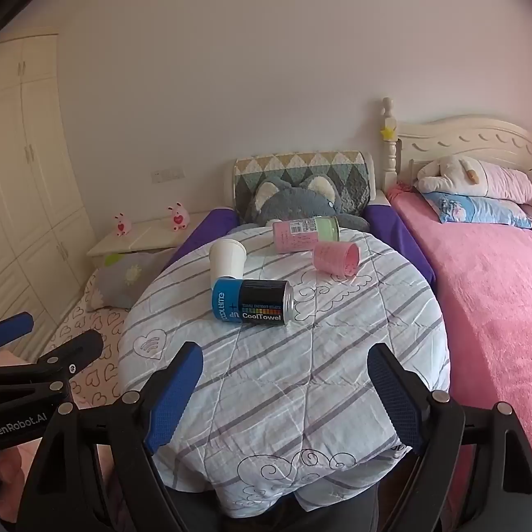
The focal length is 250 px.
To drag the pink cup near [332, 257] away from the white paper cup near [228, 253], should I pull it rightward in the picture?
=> yes
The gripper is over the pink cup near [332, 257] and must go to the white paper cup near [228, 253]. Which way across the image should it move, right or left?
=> left
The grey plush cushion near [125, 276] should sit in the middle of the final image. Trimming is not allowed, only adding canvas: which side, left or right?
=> left
